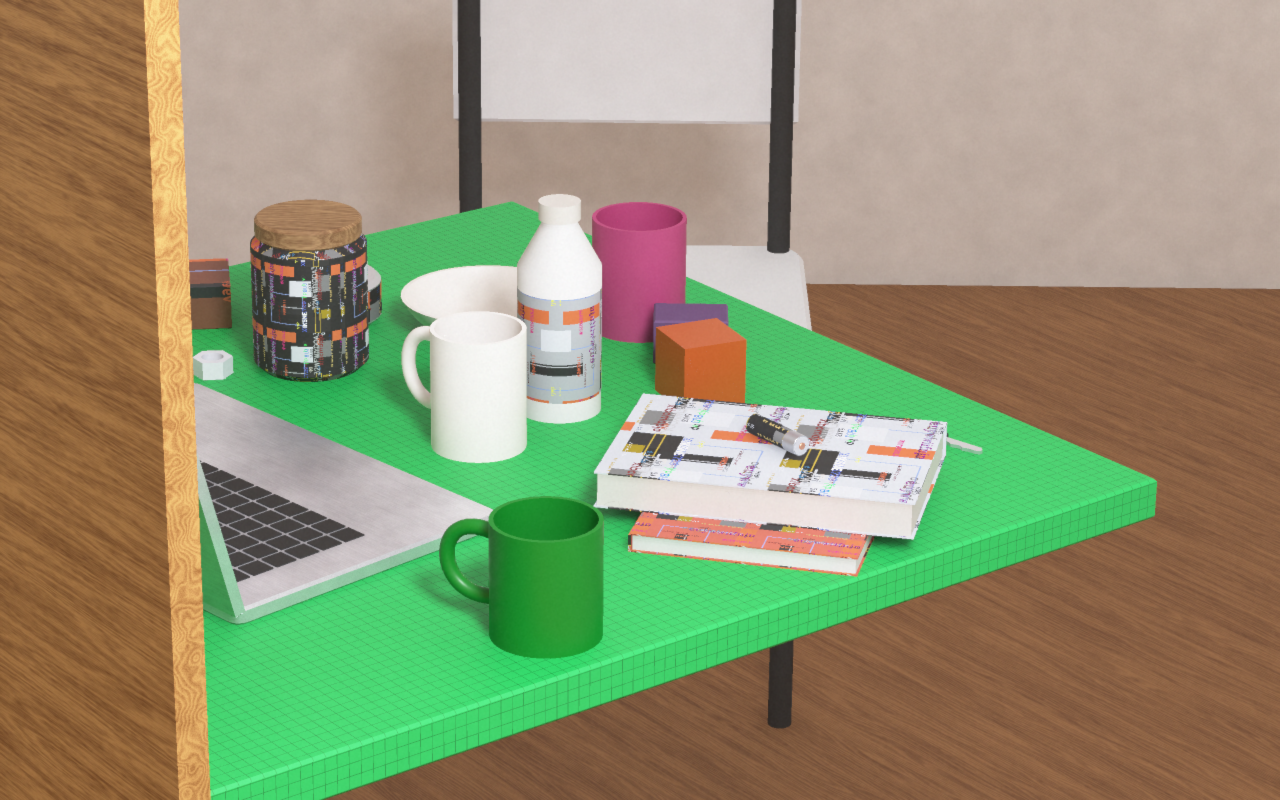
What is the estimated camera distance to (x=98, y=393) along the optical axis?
1.871 m

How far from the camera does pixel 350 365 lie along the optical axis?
2521 mm

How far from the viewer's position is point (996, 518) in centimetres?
229.8

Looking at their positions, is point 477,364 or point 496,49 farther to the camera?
point 496,49

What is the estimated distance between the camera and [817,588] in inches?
86.27

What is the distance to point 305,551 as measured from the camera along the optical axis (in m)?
2.205

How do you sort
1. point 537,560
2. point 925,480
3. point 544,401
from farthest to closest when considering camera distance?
point 544,401, point 925,480, point 537,560

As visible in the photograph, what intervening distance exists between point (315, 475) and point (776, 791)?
1.662 meters

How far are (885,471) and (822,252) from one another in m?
3.210

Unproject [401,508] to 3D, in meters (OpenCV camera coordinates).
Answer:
(-0.158, 0.072, 2.273)

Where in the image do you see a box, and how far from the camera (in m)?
(210,294), 2.608 m

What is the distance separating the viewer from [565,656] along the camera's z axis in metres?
2.094

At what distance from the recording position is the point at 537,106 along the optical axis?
416.8 centimetres

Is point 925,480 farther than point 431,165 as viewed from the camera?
No

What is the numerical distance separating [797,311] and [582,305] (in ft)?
5.340

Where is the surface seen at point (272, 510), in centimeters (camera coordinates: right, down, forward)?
(-24.3, 7.3, 226.8)

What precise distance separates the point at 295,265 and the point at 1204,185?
3169 mm

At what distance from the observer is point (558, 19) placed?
412.8 cm

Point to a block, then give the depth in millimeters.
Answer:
(700, 361), 2460 millimeters
